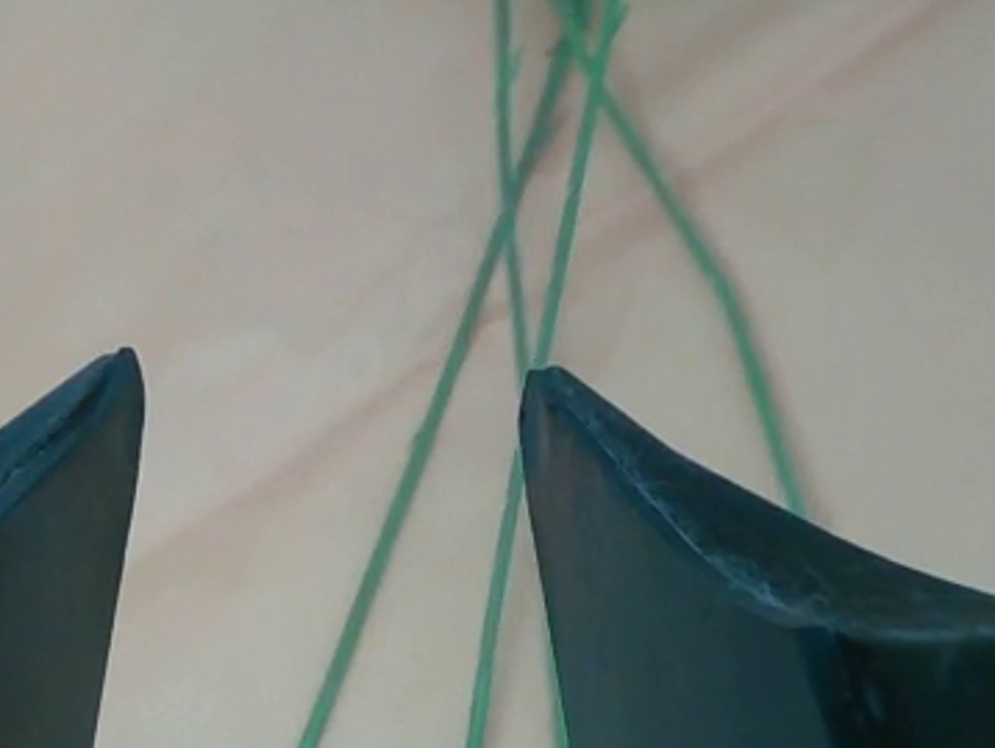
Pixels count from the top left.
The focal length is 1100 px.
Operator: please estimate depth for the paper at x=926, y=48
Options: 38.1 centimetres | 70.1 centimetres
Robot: 38.1 centimetres
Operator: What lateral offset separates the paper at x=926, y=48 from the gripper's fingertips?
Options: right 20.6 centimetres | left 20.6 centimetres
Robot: right 20.6 centimetres
